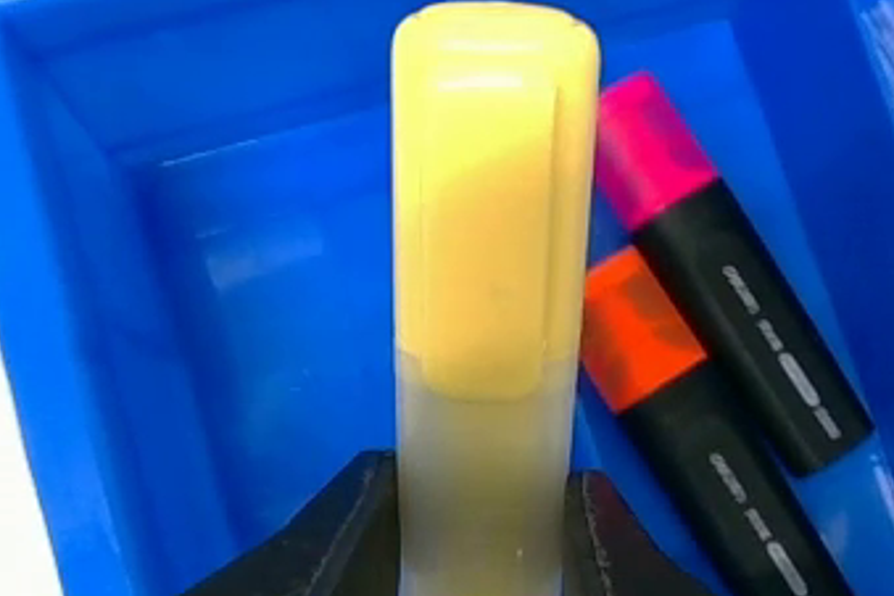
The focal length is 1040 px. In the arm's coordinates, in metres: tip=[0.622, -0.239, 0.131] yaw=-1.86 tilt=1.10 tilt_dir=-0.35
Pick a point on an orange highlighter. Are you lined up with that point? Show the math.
Orange highlighter: pixel (708, 444)
Where the gripper would land if lowered vertically: (480, 486)
Offset right in the image ≈ 0.058 m
Offset up in the image ≈ 0.020 m
Image right, in the arm's axes = (cos(yaw), sin(yaw)) = (cos(-1.86), sin(-1.86)) = (-0.285, -0.958)
Image up, in the arm's axes = (-sin(yaw), cos(yaw)) = (0.958, -0.285)
Move = offset right × image right + offset up × image up = 0.058 × (-0.285, -0.958) + 0.020 × (0.958, -0.285) = (0.003, -0.061) m
Target = tip + move = (0.622, -0.239) + (0.003, -0.061) = (0.625, -0.300) m
Distance to move = √(0.003² + (-0.061)²) = 0.061 m
Lined up (within 0.02 m)? 0.061 ≥ 0.02, so no
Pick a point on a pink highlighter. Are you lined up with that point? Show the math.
Pink highlighter: pixel (708, 243)
Where the gripper would land if lowered vertically: (480, 486)
Offset right in the image ≈ 0.058 m
Offset up in the image ≈ 0.067 m
Image right, in the arm's axes = (cos(yaw), sin(yaw)) = (cos(-1.86), sin(-1.86)) = (-0.285, -0.958)
Image up, in the arm's axes = (-sin(yaw), cos(yaw)) = (0.958, -0.285)
Move = offset right × image right + offset up × image up = 0.058 × (-0.285, -0.958) + 0.067 × (0.958, -0.285) = (0.048, -0.075) m
Target = tip + move = (0.622, -0.239) + (0.048, -0.075) = (0.670, -0.314) m
Distance to move = √(0.048² + (-0.075)²) = 0.089 m
Lined up (within 0.02 m)? 0.089 ≥ 0.02, so no
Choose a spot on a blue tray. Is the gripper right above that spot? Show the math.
Blue tray: pixel (9, 75)
Where the gripper would land if lowered vertically: (480, 486)
Offset right in the image ≈ -0.081 m
Offset up in the image ≈ 0.071 m
Image right, in the arm's axes = (cos(yaw), sin(yaw)) = (cos(-1.86), sin(-1.86)) = (-0.285, -0.958)
Image up, in the arm's axes = (-sin(yaw), cos(yaw)) = (0.958, -0.285)
Move = offset right × image right + offset up × image up = -0.081 × (-0.285, -0.958) + 0.071 × (0.958, -0.285) = (0.091, 0.057) m
Target = tip + move = (0.622, -0.239) + (0.091, 0.057) = (0.713, -0.182) m
Distance to move = √(0.091² + 0.057²) = 0.107 m
Lined up (within 0.02 m)? 0.107 ≥ 0.02, so no
